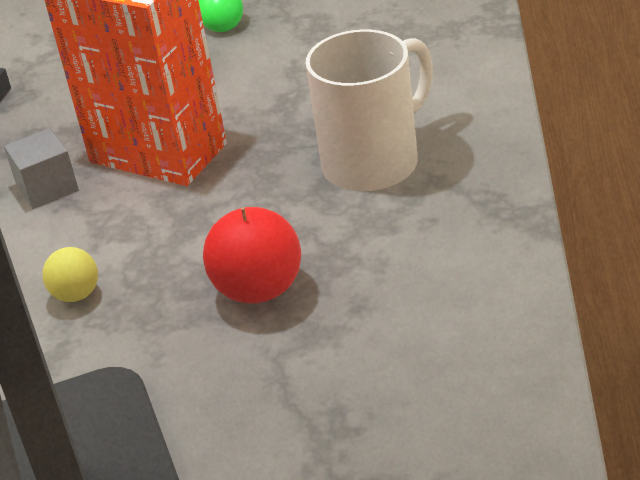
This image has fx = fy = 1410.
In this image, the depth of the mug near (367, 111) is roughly 1043 mm.
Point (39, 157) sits 1108 mm from the camera.
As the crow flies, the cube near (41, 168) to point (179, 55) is 145 mm.
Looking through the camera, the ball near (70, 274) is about 1004 mm away.
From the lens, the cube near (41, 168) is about 1107 mm away.
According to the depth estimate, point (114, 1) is 1031 mm from the camera.
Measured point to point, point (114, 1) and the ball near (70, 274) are 203 mm apart.
